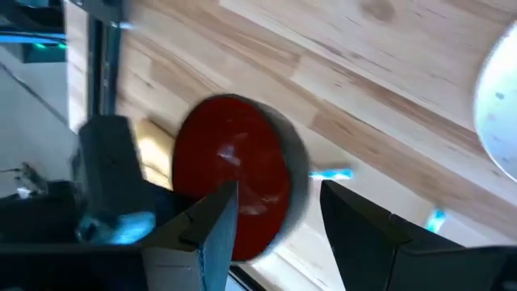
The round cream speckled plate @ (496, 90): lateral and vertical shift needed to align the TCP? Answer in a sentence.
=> To line the gripper up with the round cream speckled plate, it should move 205 mm to the right and 24 mm up.
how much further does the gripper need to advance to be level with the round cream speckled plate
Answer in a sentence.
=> In the gripper's forward direction, the gap from the tips to the round cream speckled plate measures 145 mm.
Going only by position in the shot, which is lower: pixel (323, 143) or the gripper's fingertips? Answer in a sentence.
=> In the shot, the gripper's fingertips appear lower than pixel (323, 143).
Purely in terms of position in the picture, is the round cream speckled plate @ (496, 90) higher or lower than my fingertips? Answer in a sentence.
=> In the picture, the round cream speckled plate @ (496, 90) appears higher than the fingertips.
